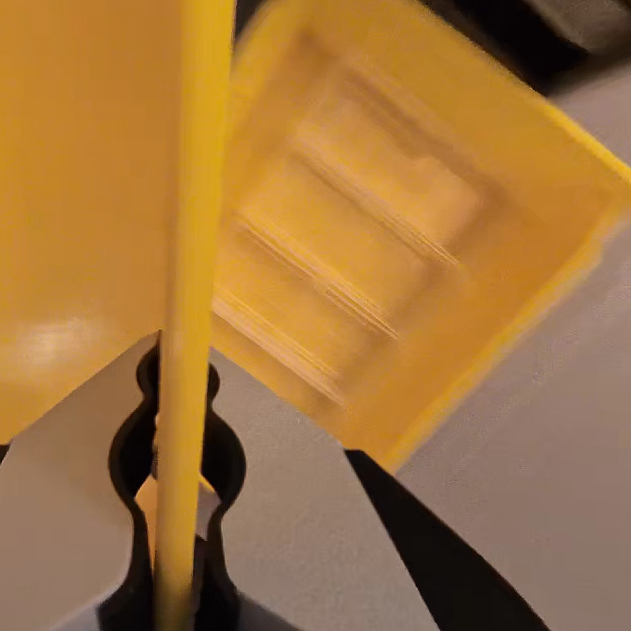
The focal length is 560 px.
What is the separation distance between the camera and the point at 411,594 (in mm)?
72

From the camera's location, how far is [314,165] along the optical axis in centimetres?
40.8

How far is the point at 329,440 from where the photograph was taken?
0.098 meters

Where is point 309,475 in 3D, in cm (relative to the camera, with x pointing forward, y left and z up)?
(8.9, 0.1, -2.6)

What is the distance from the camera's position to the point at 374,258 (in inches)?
16.64

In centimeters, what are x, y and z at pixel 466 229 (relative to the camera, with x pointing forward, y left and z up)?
(42.5, -9.5, 5.5)

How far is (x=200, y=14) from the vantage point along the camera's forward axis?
0.218 ft

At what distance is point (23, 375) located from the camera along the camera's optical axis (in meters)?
0.169

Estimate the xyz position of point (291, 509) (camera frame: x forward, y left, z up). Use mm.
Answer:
(81, 4, -29)

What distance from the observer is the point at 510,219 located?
0.422 metres

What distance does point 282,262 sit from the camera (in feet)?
1.367

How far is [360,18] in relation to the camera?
1.105ft
